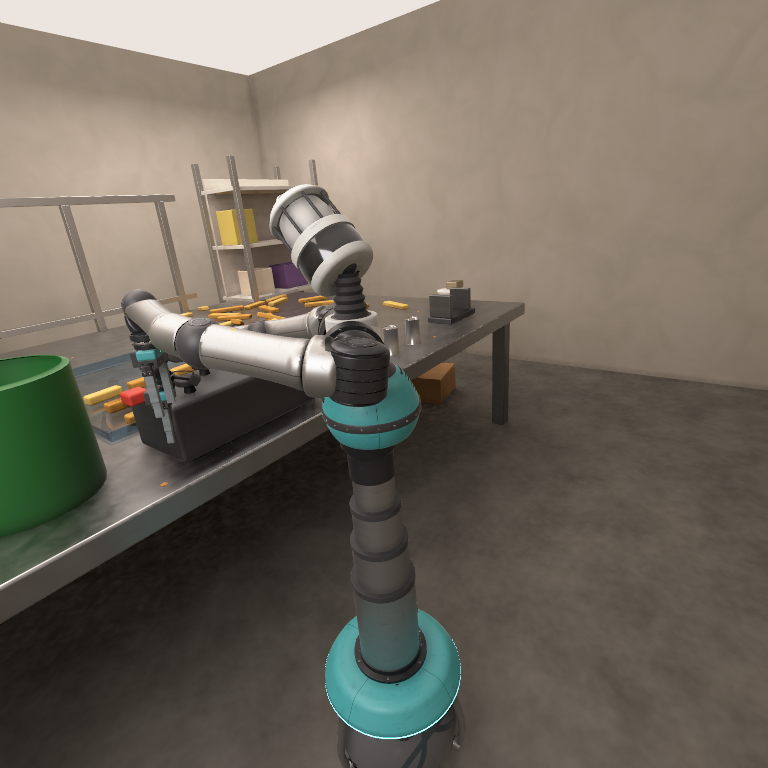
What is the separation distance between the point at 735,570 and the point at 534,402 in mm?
1820

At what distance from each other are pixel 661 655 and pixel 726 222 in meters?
3.081

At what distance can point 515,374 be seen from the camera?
4.143m

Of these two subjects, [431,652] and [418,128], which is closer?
[431,652]

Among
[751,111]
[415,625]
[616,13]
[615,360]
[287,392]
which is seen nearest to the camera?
[415,625]

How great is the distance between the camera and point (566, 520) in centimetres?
221.3

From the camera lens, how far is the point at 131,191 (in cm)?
454.5

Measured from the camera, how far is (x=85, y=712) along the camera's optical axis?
150.9 centimetres

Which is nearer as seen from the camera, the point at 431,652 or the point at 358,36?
the point at 431,652

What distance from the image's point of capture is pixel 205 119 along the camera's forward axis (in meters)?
5.041

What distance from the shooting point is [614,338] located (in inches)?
154.51

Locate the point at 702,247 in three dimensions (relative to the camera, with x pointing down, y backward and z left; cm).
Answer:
(-101.9, -335.2, -237.7)

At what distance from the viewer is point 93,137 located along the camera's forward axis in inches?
165.89

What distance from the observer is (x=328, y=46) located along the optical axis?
462.8 centimetres

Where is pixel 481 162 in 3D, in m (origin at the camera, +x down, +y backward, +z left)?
(-2.023, -4.102, -0.890)

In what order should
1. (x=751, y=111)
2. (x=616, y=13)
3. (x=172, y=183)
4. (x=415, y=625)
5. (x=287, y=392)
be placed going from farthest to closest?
(x=172, y=183) → (x=616, y=13) → (x=751, y=111) → (x=287, y=392) → (x=415, y=625)

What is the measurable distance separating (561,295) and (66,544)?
4016mm

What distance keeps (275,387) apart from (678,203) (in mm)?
3431

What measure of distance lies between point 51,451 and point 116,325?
4.127 m

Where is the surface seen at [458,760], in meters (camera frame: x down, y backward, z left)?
(1.082, -1.291, -0.214)

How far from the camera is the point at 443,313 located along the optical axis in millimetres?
2614

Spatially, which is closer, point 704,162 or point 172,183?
point 704,162

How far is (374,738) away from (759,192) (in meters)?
3.914
